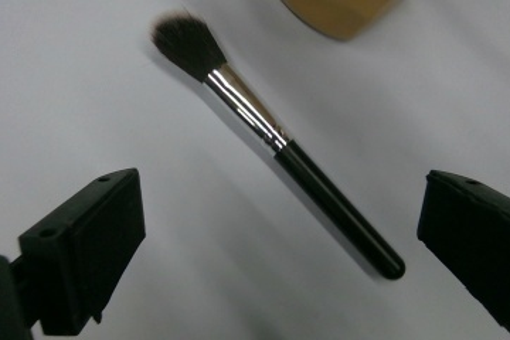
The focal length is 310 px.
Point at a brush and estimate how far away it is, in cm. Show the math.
Pixel: (183, 38)
Endpoints: (164, 18), (403, 260)
Span in the image = √((403 − 164)² + (260 − 18)²) = 340 px
True span ≈ 14.8 cm
Distance = focal length × true span / span in the image = 310 × 14.8 / 340 = 13.5 cm
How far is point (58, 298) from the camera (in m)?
0.06
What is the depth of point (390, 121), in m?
0.14
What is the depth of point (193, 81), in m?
0.15
